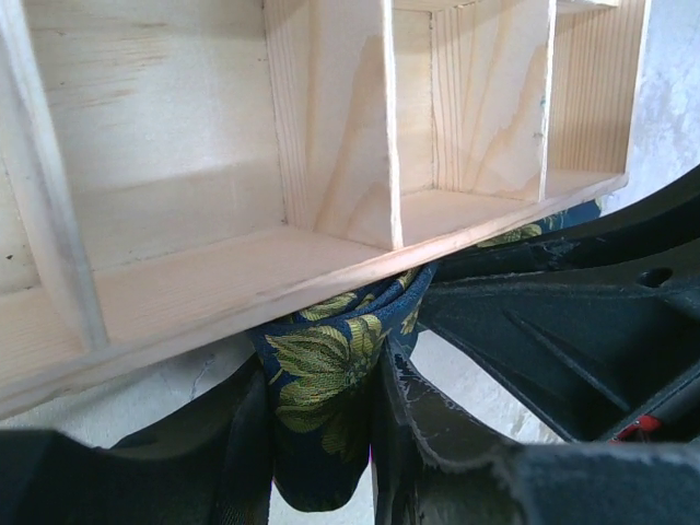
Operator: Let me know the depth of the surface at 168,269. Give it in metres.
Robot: 0.128
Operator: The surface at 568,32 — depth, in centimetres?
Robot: 21.9
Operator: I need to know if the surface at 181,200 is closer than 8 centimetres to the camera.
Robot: No.
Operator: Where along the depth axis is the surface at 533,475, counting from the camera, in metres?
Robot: 0.034
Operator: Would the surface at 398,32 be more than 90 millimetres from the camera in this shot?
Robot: Yes.
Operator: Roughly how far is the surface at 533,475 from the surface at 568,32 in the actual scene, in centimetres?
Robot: 24.0
